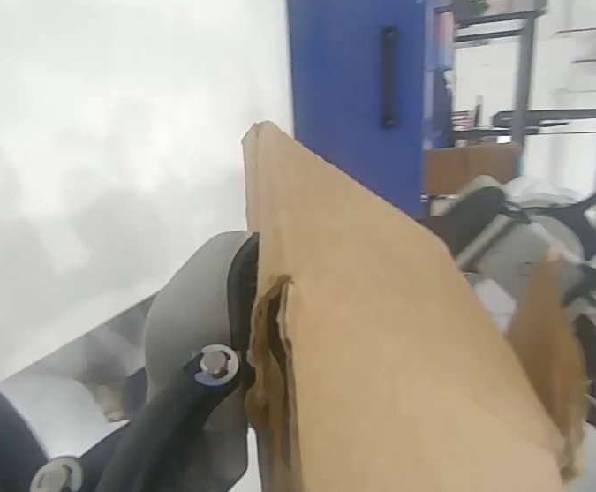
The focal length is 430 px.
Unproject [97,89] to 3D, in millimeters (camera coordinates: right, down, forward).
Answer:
(-141, -110, 293)

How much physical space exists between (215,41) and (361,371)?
1.440 ft

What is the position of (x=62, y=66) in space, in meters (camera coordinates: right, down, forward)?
(-0.151, -0.115, 0.265)

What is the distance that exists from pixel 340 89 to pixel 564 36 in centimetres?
714.0

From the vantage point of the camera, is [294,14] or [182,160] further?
[294,14]

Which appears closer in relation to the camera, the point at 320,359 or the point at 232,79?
the point at 320,359

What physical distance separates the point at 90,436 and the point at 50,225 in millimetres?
547

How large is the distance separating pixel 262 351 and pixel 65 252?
0.23m

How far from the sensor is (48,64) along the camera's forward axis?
10.02 inches

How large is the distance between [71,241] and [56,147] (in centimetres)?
6.1

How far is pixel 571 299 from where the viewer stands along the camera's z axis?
0.798 feet

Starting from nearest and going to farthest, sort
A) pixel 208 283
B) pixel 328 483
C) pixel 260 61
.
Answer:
pixel 328 483 → pixel 208 283 → pixel 260 61

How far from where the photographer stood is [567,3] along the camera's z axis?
5792mm

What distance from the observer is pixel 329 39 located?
64.5cm

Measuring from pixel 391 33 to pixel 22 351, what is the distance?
1.983 feet

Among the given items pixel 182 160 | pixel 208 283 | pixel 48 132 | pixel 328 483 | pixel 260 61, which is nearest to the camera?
pixel 328 483

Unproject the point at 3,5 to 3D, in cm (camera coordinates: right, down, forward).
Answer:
(-16.5, -13.5, 22.6)

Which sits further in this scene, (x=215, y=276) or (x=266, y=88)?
(x=266, y=88)

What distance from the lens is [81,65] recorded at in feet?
0.92

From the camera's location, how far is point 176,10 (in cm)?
37.4

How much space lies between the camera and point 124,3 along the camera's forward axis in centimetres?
31.5

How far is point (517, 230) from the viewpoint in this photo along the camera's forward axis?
0.833 ft

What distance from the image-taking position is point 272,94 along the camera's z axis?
1.847 feet
